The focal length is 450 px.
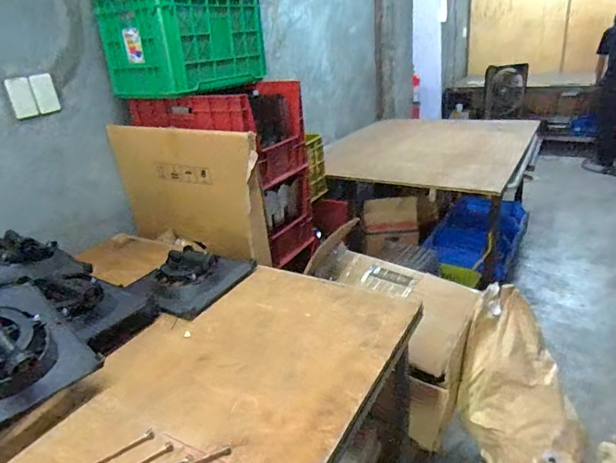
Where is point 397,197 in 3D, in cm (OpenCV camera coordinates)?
(46.1, -17.6, 228.0)

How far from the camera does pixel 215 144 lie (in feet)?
4.369

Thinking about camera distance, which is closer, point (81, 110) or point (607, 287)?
point (81, 110)

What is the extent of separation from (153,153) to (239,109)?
31.6cm

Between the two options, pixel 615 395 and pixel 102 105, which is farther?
pixel 615 395

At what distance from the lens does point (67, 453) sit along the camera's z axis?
80.0 cm

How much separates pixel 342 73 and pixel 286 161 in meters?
1.436

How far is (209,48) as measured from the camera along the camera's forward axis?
1.462 metres

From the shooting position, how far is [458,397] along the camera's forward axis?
145.7cm

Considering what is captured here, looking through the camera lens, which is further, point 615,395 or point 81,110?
point 615,395

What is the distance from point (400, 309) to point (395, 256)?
1.111 m

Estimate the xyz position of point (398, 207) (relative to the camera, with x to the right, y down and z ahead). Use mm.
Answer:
(465, -125, 2286)

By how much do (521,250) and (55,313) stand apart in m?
2.494

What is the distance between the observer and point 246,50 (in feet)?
5.234

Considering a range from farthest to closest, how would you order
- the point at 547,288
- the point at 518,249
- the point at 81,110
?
the point at 518,249, the point at 547,288, the point at 81,110

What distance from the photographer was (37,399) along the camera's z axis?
0.844 meters

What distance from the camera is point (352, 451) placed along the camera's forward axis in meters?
1.224

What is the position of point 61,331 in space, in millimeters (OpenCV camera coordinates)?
(-495, 200, 908)

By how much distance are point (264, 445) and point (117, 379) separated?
1.168 ft

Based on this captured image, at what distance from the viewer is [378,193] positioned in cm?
231.7

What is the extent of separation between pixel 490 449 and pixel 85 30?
1.852m

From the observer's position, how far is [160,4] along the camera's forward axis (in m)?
1.294

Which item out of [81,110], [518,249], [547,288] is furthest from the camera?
[518,249]
